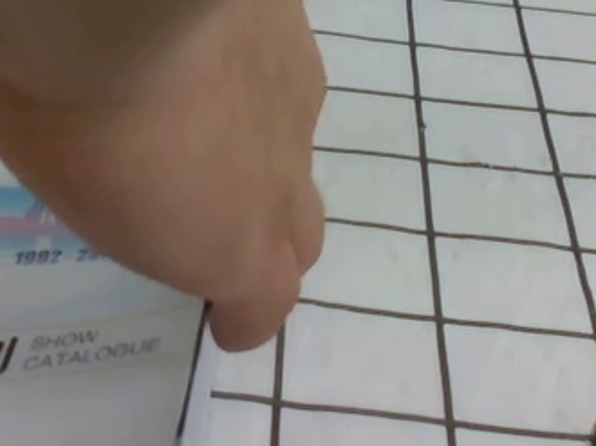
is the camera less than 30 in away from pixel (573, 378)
yes
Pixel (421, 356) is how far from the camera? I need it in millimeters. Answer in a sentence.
From the lens, pixel (421, 356) is about 320 mm away.
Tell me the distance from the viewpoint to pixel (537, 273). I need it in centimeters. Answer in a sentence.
From where the picture was taken, pixel (537, 273) is about 35.3 cm away.
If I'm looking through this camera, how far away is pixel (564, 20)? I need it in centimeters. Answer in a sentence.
Pixel (564, 20) appears at a camera distance of 47.4 cm.
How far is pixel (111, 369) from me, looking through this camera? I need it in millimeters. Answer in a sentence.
Measured from the camera, pixel (111, 369) is 289 mm away.
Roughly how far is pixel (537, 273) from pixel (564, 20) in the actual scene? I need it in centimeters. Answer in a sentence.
The vector from pixel (537, 273) to pixel (564, 20) has a length of 16.2 cm.
